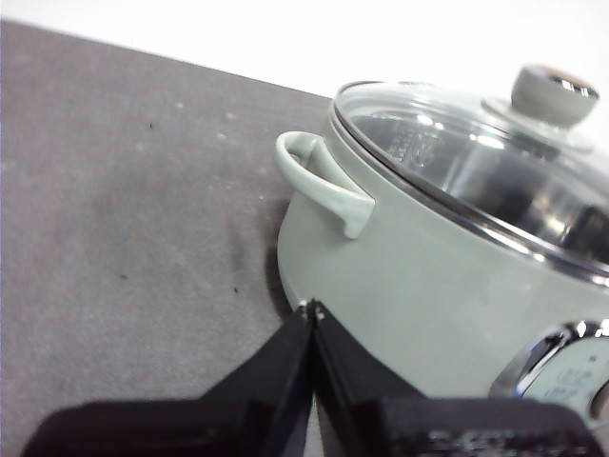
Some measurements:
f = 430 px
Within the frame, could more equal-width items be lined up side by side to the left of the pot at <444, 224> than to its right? yes
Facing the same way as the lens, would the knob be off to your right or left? right
